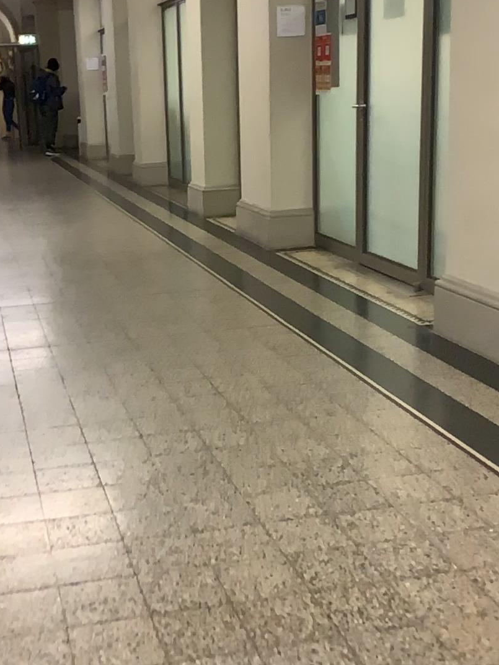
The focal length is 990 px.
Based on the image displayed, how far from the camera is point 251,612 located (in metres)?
2.38

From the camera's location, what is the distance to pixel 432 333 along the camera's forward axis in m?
4.80

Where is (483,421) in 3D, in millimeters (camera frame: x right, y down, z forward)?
(837, 317, 3636)

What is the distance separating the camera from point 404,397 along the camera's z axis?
3915 millimetres

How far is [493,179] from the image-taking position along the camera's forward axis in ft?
14.2

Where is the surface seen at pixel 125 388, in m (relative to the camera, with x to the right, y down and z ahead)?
(-0.52, 0.23, 4.10)

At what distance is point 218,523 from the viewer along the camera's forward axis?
2.85 metres

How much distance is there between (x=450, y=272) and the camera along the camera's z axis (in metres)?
4.84

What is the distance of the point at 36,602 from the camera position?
241 centimetres

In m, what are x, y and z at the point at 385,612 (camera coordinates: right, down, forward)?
(0.32, 0.65, 2.37)

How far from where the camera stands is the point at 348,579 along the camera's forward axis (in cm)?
252

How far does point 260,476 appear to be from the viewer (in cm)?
318
